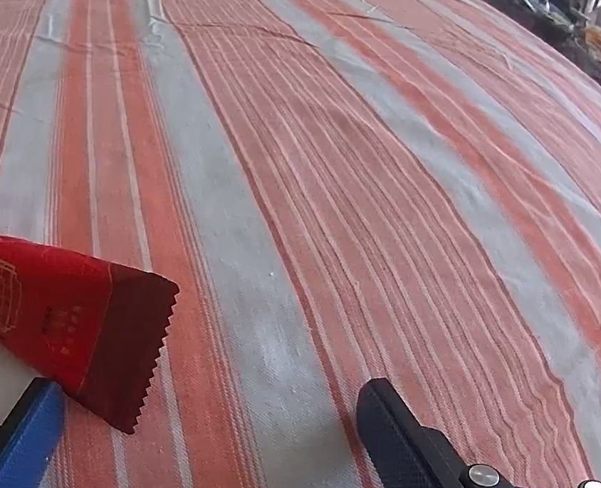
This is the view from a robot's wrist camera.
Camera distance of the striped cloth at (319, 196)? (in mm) about 175 mm
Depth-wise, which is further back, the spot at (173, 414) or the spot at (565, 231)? the spot at (565, 231)
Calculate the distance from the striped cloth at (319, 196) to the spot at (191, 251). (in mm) about 57 mm
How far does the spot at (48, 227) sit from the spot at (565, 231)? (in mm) about 231 mm
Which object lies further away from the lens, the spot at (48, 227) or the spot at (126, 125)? the spot at (126, 125)
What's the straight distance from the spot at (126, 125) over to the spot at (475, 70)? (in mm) about 252 mm
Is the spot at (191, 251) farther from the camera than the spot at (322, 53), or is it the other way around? the spot at (322, 53)
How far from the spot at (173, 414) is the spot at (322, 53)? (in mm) about 238 mm
